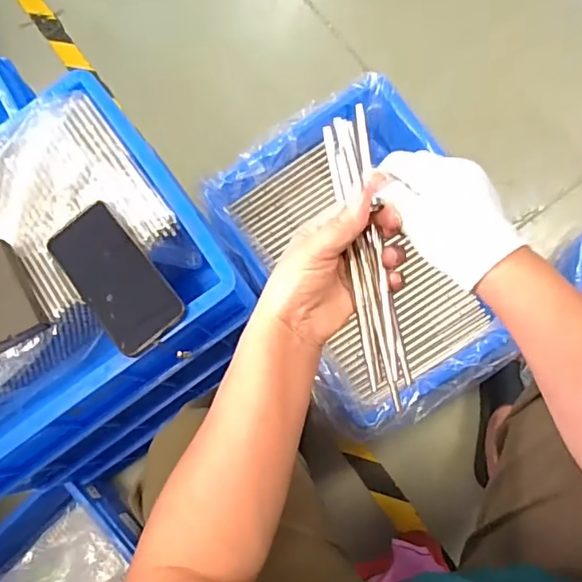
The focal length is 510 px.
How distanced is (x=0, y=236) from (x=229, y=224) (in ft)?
0.930

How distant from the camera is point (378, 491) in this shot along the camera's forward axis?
809mm

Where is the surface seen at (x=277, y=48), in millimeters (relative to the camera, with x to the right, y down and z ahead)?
(-26, -447, 1045)

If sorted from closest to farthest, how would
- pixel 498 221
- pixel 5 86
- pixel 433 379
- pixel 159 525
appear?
pixel 159 525, pixel 498 221, pixel 433 379, pixel 5 86

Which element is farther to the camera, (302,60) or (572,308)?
(302,60)

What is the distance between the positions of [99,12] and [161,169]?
2.465 feet

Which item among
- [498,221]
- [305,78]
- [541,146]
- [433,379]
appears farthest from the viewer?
[305,78]

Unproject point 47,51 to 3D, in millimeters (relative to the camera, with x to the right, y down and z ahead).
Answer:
(-482, -463, 1093)

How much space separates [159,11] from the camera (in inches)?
43.12

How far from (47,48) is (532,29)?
0.893 m

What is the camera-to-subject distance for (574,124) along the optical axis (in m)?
0.909

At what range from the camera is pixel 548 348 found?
1.137ft

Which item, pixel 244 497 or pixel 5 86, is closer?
pixel 244 497

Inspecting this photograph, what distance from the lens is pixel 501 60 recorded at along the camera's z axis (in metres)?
0.926

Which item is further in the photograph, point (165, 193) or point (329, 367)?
point (329, 367)

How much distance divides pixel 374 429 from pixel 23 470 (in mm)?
421

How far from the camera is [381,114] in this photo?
77.6 centimetres

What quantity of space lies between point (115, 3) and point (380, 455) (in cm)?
101.6

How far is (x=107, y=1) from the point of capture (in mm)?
1117

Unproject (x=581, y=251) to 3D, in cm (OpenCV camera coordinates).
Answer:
(42.0, -5.1, 76.3)

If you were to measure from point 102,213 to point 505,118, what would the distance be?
2.387ft

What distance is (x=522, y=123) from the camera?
3.081 ft

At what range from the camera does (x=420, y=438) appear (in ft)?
2.771
